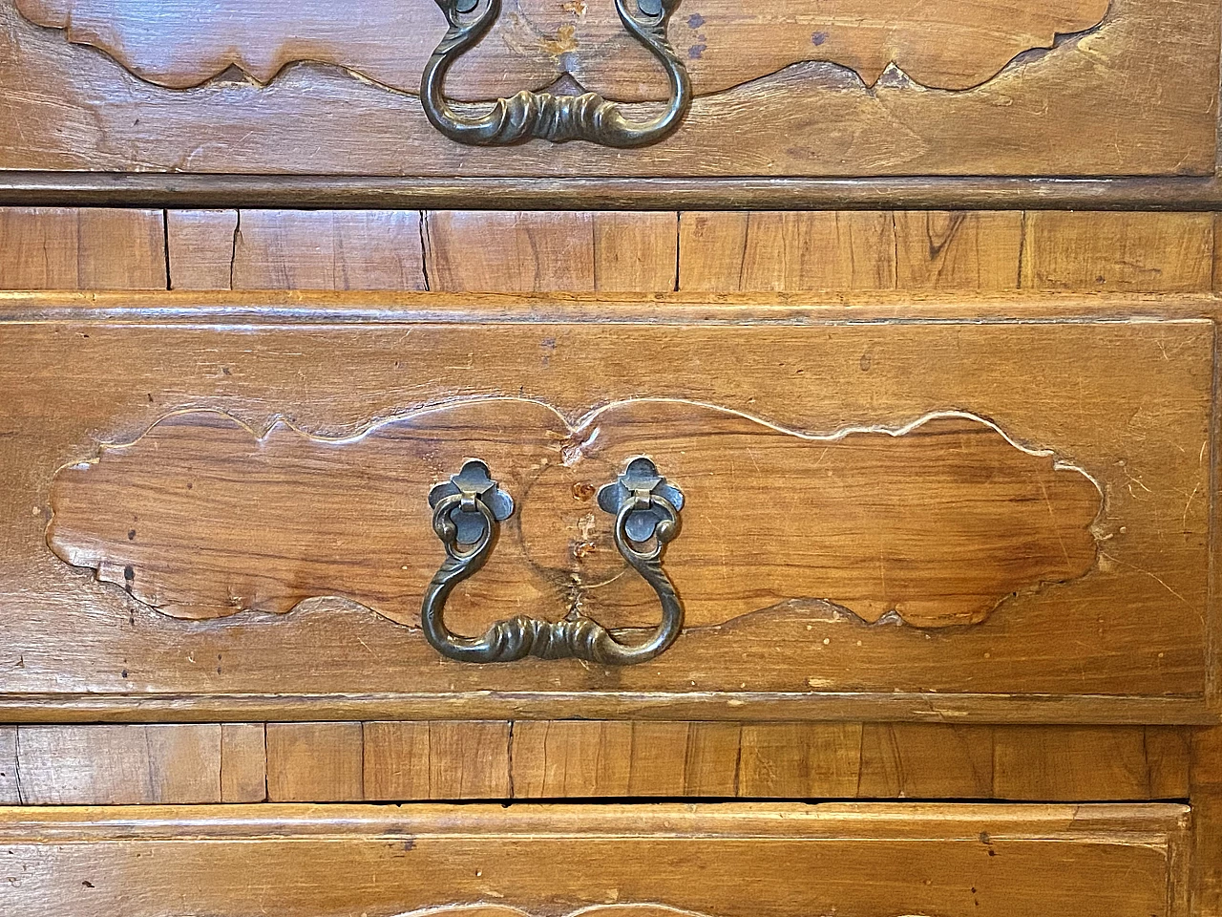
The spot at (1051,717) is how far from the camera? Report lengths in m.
0.54 m.
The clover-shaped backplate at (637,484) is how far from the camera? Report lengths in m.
0.52 m.
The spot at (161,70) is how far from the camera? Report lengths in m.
0.51 m.
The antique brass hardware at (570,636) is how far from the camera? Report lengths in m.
0.53 m.
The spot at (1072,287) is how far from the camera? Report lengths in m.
0.54 m.
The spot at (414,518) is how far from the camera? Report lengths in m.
0.53 m.
